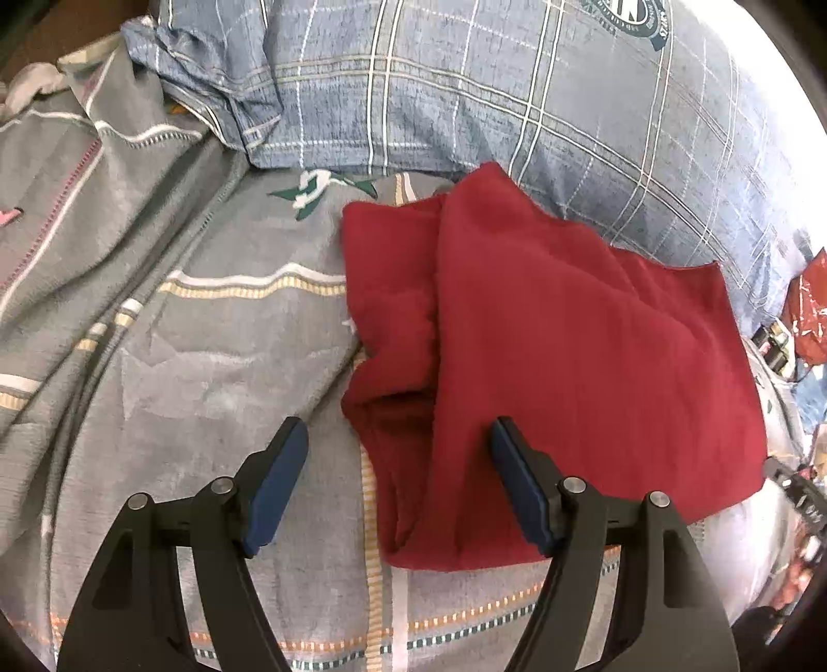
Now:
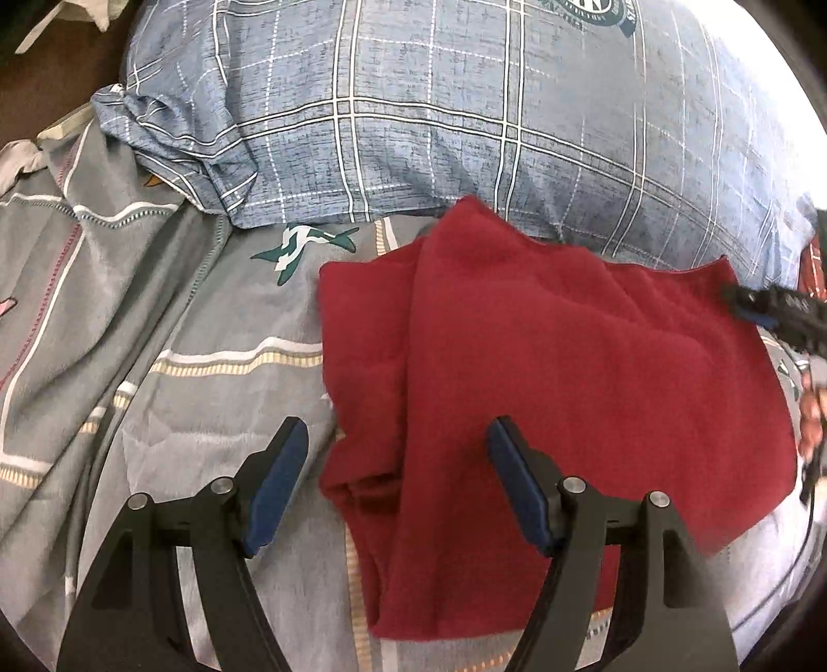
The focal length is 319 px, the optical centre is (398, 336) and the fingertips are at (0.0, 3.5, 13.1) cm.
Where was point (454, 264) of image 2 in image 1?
[476, 221]
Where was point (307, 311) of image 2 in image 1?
[328, 245]
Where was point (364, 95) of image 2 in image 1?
[402, 57]
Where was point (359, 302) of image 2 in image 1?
[384, 240]
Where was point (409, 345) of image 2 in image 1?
[435, 286]
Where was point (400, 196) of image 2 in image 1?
[420, 155]
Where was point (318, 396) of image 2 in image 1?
[338, 323]
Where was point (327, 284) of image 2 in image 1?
[352, 221]
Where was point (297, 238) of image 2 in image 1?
[318, 179]
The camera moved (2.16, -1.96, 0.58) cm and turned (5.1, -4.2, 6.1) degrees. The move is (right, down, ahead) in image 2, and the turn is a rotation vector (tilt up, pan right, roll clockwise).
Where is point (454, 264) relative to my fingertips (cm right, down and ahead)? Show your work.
In image 1: (476, 221)
Lens distortion: too large to triangulate
Depth by eye: about 18.1 cm
Right of the camera = (x - centre x) * depth / focal length = (454 - 398) * 18.1 / 319 = 3.2 cm
Down from the camera = (y - centre y) * depth / focal length = (264 - 336) * 18.1 / 319 = -4.1 cm
Offset = (right, down, depth) - fingertips = (3.2, -4.1, 18.1) - (0.0, 3.5, 13.1) = (3.2, -7.6, 5.0) cm
Between the fingers? no
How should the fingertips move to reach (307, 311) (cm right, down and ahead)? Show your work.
In image 1: (328, 245)
Lens distortion: small
Without the rotation = (328, 245) rotated by (-5.1, 4.2, -6.1) degrees = (346, 282)
Shift in x = 346 - 307 = 39 px
Pixels from centre = 346 - 398 = -52 px
Depth = (focal length * move right - pixels from centre * move ahead) / shift = (319 * 2.16 - (-52) * 0.58) / 39 = (689.04 - (-30.16)) / 39 = 719.2 / 39 = 18.4 cm
Right of the camera: about -5.4 cm
Down from the camera: about -1.5 cm
Offset = (right, down, depth) - fingertips = (-5.4, -1.5, 18.4) - (0.0, 3.5, 13.1) = (-5.4, -5.0, 5.3) cm
Between the fingers? no
